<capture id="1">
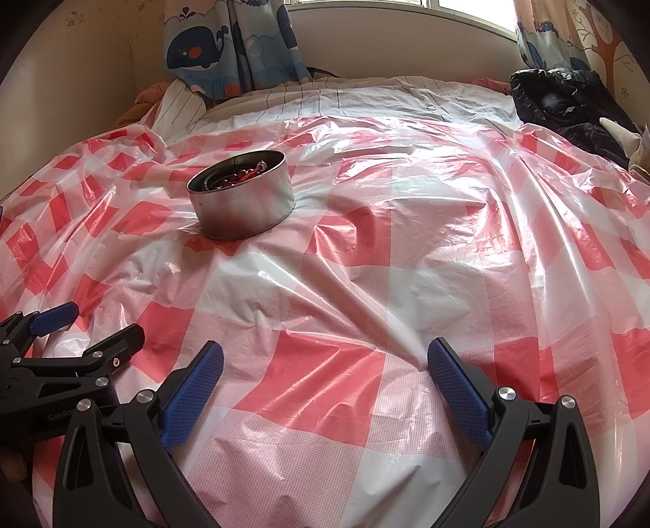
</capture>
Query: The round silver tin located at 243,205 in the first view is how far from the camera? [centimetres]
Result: It's roughly 19.3 cm from the lens.
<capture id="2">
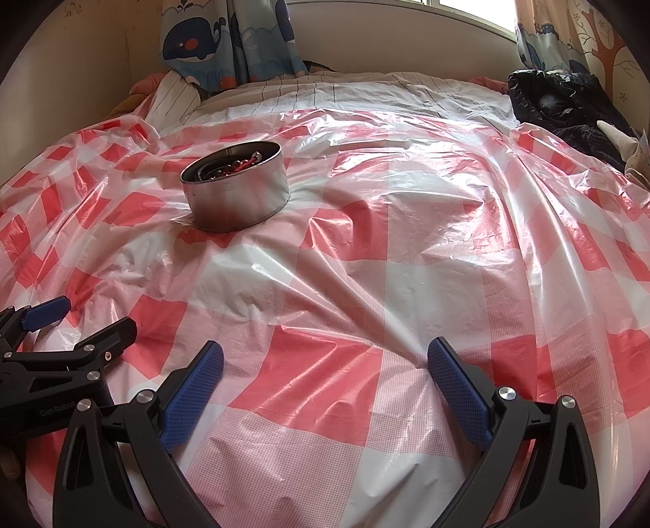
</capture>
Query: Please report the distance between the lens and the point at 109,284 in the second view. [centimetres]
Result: Close to 14.7 cm.
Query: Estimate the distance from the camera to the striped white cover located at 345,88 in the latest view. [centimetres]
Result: Estimated at 60.5 cm.
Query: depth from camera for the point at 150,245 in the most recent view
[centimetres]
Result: About 17.6 cm from the camera.
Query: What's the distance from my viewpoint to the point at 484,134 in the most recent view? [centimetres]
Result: Roughly 30.9 cm.
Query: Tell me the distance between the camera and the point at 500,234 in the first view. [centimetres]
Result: Roughly 14.0 cm from the viewpoint.
